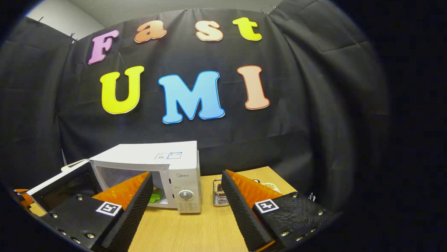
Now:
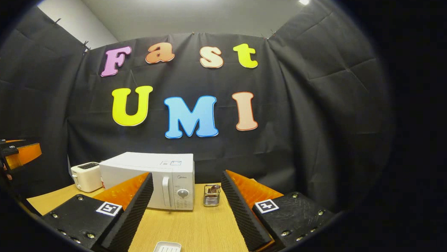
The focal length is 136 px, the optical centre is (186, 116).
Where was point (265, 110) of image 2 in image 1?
[275, 85]
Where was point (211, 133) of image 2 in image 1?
[216, 114]
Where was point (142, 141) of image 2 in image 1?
[137, 130]
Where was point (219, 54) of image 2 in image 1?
[217, 27]
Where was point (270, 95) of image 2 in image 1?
[279, 69]
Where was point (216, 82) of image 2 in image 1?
[218, 57]
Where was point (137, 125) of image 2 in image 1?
[130, 112]
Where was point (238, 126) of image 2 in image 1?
[247, 105]
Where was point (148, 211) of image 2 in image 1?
[149, 213]
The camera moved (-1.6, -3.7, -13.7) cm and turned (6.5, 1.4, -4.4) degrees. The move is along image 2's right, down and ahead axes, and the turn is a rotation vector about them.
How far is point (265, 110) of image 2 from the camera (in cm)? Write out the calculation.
Same point in image 1: (275, 85)
Lens distortion: too large to triangulate
Estimated depth ≈ 86.1 cm
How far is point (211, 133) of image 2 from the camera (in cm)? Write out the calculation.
Same point in image 1: (216, 114)
Lens distortion: small
Without the rotation = (216, 114) rotated by (-6.5, -1.4, 4.4) degrees = (212, 132)
Shift in x = 212 - 211 = 1 px, too small to triangulate
Estimated depth ≈ 86.4 cm
